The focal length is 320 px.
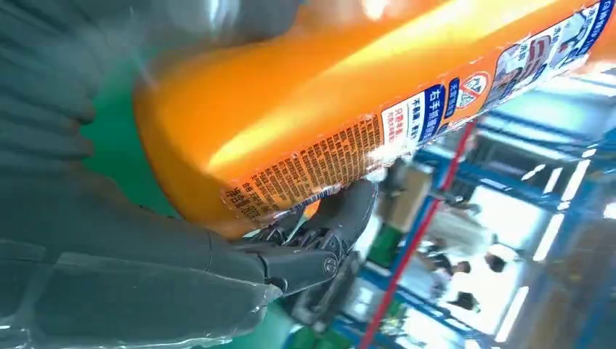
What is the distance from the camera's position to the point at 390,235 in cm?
235.8
